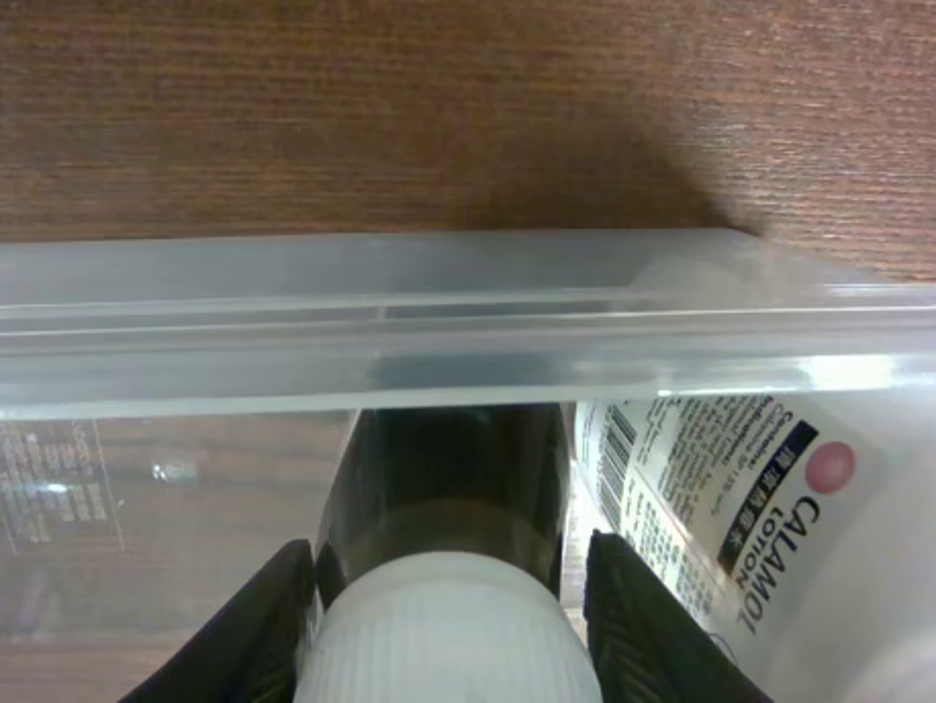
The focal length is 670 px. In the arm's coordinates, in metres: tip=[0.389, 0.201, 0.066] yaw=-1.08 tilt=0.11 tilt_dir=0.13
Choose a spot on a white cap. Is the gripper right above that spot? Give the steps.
White cap: pixel (446, 630)
Going straight down, the gripper lands at: (414, 376)
Gap right in the image ≈ 0.001 m
Gap up in the image ≈ 0.015 m (as if seen from straight overhead; perspective puts the point's pixel below the landing spot)
Image right, in the arm's axes = (cos(yaw), sin(yaw)) = (cos(-1.08), sin(-1.08)) = (0.471, -0.882)
Image up, in the arm's axes = (-sin(yaw), cos(yaw)) = (0.882, 0.471)
Move = gap right · image right + gap up · image up = 0.001 · (0.471, -0.882) + 0.015 · (0.882, 0.471) = (0.014, 0.006) m
Target = tip + move = (0.389, 0.201) + (0.014, 0.006) = (0.403, 0.207) m
Distance to move = √(0.014² + 0.006²) = 0.015 m
Lined up (within 0.02 m)? 0.015 < 0.02, so yes
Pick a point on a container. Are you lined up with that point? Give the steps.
Container: pixel (129, 501)
Going straight down, the gripper lands at: (414, 376)
Gap right in the image ≈ -0.077 m
Gap up in the image ≈ -0.035 m
Image right, in the arm's axes = (cos(yaw), sin(yaw)) = (cos(-1.08), sin(-1.08)) = (0.471, -0.882)
Image up, in the arm's axes = (-sin(yaw), cos(yaw)) = (0.882, 0.471)
Move = gap right · image right + gap up · image up = -0.077 · (0.471, -0.882) + (-0.035) · (0.882, 0.471) = (-0.067, 0.051) m
Target = tip + move = (0.389, 0.201) + (-0.067, 0.051) = (0.322, 0.252) m
Distance to move = √((-0.067)² + 0.051²) = 0.084 m
Lined up (within 0.02 m)? 0.084 ≥ 0.02, so no
